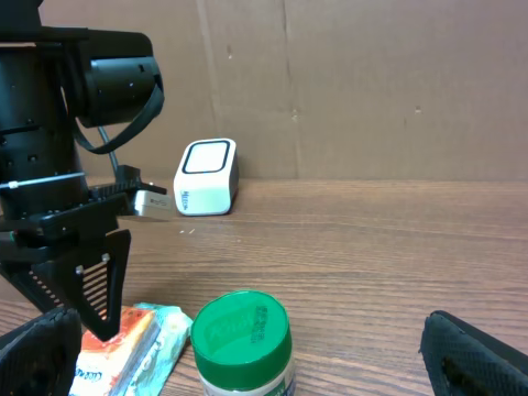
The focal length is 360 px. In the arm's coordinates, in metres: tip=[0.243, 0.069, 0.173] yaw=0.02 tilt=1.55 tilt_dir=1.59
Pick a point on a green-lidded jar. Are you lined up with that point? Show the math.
Green-lidded jar: pixel (240, 333)
Going straight down, the gripper lands: below the picture
Offset right in the picture ≈ -0.022 m
Offset up in the picture ≈ 0.097 m
Picture right, in the arm's axes = (cos(yaw), sin(yaw)) = (cos(0.02), sin(0.02)) = (1.000, 0.020)
Picture up, in the arm's axes = (-sin(yaw), cos(yaw)) = (-0.020, 1.000)
Move = offset right × picture right + offset up × picture up = -0.022 × (1.000, 0.020) + 0.097 × (-0.020, 1.000) = (-0.024, 0.097) m
Target = tip + move = (0.243, 0.069) + (-0.024, 0.097) = (0.219, 0.166) m
Length of the move = √((-0.024)² + 0.097²) = 0.100 m
Lined up (within 0.02 m)? 0.100 ≥ 0.02, so no
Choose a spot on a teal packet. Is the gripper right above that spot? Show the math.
Teal packet: pixel (162, 356)
Going straight down, the gripper lands: below the picture
Offset right in the picture ≈ -0.097 m
Offset up in the picture ≈ 0.137 m
Picture right, in the arm's axes = (cos(yaw), sin(yaw)) = (cos(0.02), sin(0.02)) = (1.000, 0.020)
Picture up, in the arm's axes = (-sin(yaw), cos(yaw)) = (-0.020, 1.000)
Move = offset right × picture right + offset up × picture up = -0.097 × (1.000, 0.020) + 0.137 × (-0.020, 1.000) = (-0.100, 0.135) m
Target = tip + move = (0.243, 0.069) + (-0.100, 0.135) = (0.143, 0.204) m
Length of the move = √((-0.100)² + 0.135²) = 0.168 m
Lined up (within 0.02 m)? 0.168 ≥ 0.02, so no
